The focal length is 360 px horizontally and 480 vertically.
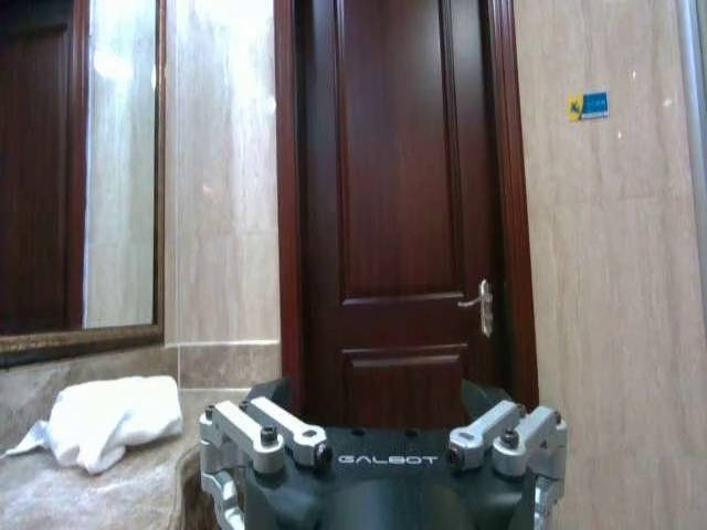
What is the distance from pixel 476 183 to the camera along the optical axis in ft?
4.167

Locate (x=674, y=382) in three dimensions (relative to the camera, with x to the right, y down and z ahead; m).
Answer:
(0.964, 0.254, 1.084)

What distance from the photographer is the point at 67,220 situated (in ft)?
4.375

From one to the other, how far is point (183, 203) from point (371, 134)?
2.301ft

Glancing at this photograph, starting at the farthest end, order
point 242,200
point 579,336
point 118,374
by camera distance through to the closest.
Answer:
point 242,200
point 579,336
point 118,374

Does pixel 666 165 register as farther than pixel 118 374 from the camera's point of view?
Yes

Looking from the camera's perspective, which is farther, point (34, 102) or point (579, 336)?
point (34, 102)

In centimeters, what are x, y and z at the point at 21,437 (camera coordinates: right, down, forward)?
(-67.1, 25.2, 72.9)

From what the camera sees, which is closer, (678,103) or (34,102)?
(678,103)

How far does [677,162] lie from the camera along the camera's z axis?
112.5 cm

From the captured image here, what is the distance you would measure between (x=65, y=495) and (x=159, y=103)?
0.951 meters

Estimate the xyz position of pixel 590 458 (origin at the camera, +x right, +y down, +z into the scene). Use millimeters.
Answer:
(715, 430, 1092)

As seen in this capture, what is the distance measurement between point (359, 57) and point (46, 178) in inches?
49.16

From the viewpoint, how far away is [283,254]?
120.6 centimetres

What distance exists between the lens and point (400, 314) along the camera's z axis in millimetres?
1273

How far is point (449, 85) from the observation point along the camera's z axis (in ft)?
4.276

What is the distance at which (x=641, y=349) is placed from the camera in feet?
3.602

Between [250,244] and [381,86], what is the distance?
2.110 ft

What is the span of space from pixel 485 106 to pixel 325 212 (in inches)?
25.08

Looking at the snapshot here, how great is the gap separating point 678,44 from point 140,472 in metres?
1.705

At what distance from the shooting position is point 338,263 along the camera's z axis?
4.280 feet

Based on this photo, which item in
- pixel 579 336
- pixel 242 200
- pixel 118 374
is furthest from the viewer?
pixel 242 200

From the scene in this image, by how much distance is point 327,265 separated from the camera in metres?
1.308
